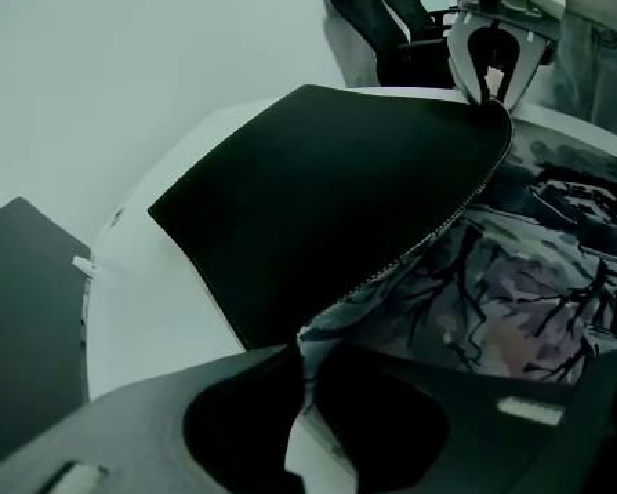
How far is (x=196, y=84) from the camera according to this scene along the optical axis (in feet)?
1.987

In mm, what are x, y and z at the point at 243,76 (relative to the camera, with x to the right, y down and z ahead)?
(-274, -731, 716)

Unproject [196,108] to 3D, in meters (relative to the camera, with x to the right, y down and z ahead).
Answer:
(-0.424, -0.530, 0.645)

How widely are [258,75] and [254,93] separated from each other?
0.090 metres

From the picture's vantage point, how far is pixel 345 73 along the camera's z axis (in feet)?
3.666

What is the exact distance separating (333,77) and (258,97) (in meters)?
0.582

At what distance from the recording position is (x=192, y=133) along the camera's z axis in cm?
60.3

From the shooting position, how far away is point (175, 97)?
0.575 meters

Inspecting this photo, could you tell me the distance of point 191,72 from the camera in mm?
569

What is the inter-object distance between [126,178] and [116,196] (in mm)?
71

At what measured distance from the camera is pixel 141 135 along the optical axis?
1.791ft

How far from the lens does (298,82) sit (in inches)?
36.10

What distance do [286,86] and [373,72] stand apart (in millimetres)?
933

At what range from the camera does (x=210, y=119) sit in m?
0.607

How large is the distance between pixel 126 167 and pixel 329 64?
1.202m

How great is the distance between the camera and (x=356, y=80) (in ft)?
3.973

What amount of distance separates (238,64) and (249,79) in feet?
0.267

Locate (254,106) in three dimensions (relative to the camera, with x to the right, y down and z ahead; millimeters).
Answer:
(-139, -367, 471)
